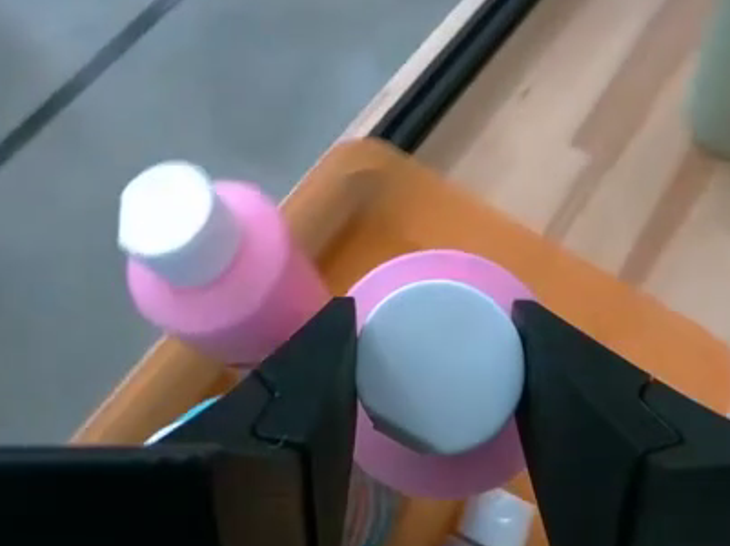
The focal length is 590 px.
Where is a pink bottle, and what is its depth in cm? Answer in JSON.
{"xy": [224, 284], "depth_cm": 16.0}
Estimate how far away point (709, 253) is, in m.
0.287
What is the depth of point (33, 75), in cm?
165.2
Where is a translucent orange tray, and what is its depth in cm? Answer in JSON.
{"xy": [374, 210], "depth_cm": 31.1}
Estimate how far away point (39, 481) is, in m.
0.035
